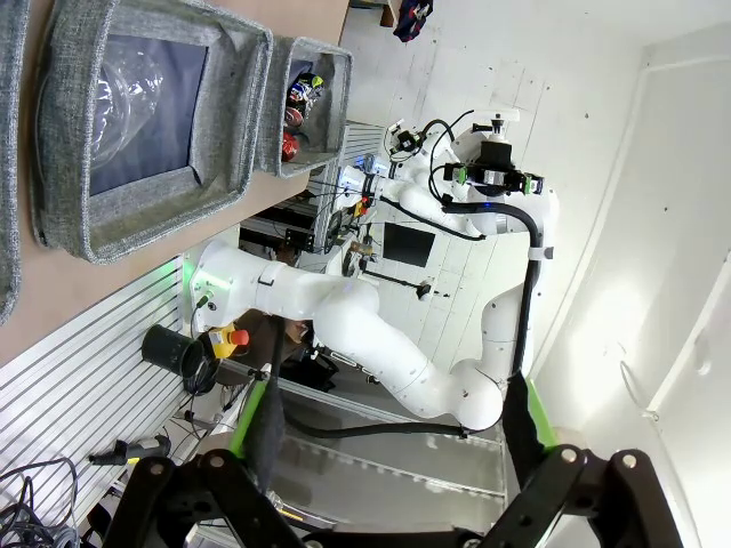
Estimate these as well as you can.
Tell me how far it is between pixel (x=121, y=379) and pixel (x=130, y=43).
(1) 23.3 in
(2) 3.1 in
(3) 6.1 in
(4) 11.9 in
1
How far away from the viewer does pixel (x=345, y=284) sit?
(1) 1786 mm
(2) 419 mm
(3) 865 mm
3
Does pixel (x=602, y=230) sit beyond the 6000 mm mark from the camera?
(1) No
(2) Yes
1
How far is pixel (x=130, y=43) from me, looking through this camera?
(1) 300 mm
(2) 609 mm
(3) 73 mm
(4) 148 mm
1
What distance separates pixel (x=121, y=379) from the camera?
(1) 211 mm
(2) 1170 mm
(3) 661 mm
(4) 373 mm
3
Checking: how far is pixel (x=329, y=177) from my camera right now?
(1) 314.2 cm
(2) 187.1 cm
2
